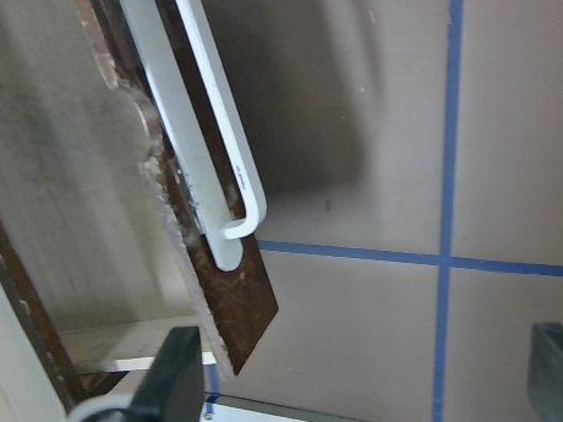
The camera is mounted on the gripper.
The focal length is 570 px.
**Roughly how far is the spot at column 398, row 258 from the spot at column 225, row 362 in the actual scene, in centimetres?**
20 cm.

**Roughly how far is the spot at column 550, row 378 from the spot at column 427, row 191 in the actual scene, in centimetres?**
33 cm.

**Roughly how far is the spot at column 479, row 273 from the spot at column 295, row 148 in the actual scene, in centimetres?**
18 cm.

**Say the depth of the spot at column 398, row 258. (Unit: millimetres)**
486 mm.

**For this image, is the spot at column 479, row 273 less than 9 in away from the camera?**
No.

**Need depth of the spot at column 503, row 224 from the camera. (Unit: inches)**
17 in.

